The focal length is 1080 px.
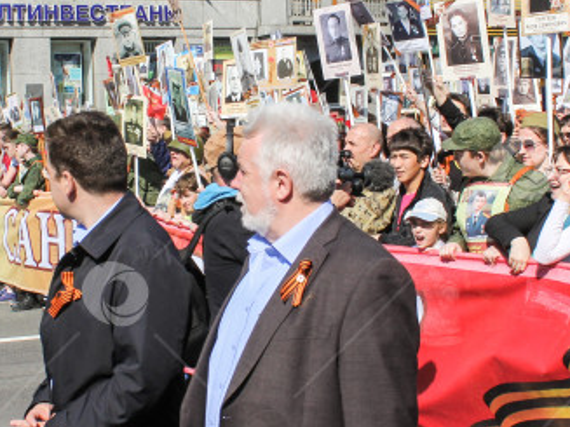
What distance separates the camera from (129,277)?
3.17 metres

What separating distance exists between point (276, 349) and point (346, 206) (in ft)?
11.6

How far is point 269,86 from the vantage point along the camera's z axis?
608 inches

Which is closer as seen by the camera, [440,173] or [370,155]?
[370,155]

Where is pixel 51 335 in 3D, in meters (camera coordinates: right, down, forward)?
(-0.71, 0.37, 3.25)

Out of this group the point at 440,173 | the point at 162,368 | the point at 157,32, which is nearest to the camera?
the point at 162,368

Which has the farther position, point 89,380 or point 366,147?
point 366,147

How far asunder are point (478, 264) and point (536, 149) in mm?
2047

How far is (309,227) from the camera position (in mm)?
2864

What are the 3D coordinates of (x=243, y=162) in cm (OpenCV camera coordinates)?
(-12, -14, 297)

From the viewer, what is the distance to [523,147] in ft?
24.7

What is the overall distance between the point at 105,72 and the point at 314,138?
2963 cm

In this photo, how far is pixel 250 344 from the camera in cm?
277

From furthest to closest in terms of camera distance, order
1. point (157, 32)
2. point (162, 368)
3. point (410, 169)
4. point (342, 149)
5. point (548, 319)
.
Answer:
1. point (157, 32)
2. point (342, 149)
3. point (410, 169)
4. point (548, 319)
5. point (162, 368)

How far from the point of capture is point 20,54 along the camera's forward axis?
31172 millimetres

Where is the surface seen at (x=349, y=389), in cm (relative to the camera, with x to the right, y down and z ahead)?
(15, 43, 265)

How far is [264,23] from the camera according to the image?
33.5m

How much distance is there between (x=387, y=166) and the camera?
647 cm

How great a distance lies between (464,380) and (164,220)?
15.7 feet

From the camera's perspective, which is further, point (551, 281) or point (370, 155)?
point (370, 155)

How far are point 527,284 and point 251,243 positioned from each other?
8.55 ft

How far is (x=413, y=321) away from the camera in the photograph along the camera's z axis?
275 centimetres

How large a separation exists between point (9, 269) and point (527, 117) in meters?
6.40
